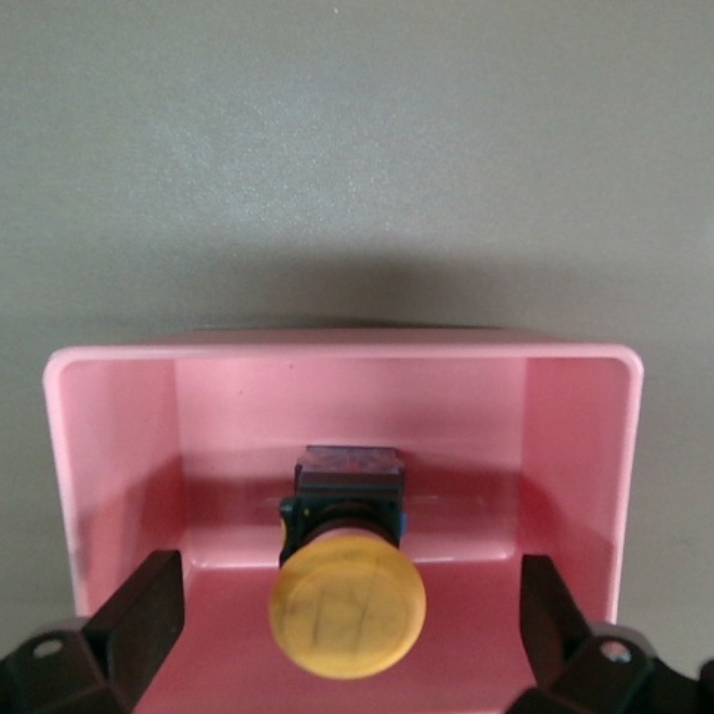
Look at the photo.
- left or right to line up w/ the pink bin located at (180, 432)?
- Left
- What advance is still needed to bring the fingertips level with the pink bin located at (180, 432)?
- Approx. 4.5 centimetres
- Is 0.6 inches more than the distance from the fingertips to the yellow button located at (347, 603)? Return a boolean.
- False
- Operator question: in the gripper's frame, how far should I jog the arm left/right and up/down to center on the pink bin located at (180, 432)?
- 6.5 centimetres to the left / 2.9 centimetres up
